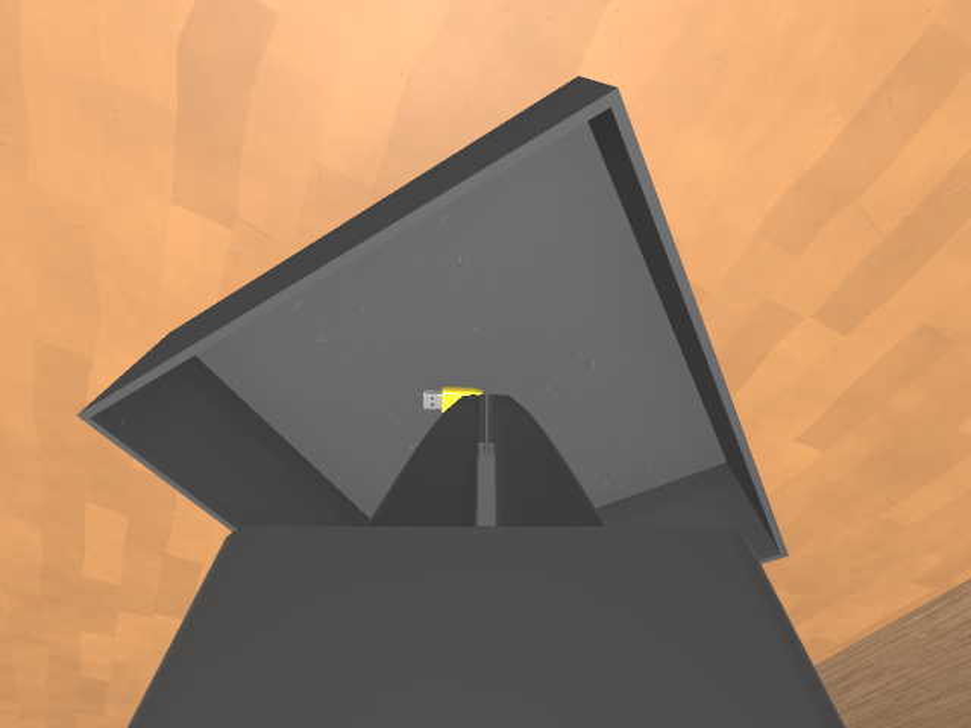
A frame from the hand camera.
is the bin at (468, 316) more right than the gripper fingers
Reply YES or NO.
NO
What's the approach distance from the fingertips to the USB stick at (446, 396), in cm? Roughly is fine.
10 cm more.
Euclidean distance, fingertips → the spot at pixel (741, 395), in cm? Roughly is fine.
I estimate 22 cm.
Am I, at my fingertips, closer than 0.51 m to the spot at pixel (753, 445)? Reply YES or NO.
YES
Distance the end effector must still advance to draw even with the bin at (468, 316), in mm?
106 mm more.
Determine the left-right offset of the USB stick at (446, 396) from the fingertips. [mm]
Close to 25 mm left.
